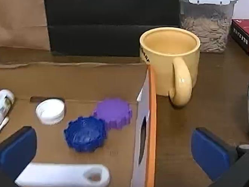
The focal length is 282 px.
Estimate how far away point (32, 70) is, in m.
0.417
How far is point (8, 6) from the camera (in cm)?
57.4
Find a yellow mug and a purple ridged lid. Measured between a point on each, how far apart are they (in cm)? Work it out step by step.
Yellow mug: pixel (168, 56), depth: about 39.5 cm
Purple ridged lid: pixel (112, 112), depth: about 38.7 cm
Offset in the image plane: about 11.1 cm
Depth offset = 39.5 - 38.7 = 0.8 cm
Distance = sqrt(offset in the image plane^2 + depth offset^2) = sqrt(11.1^2 + 0.8^2) = 11.1 cm
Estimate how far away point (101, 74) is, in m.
0.405
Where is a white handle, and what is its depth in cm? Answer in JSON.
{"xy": [63, 175], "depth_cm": 29.1}
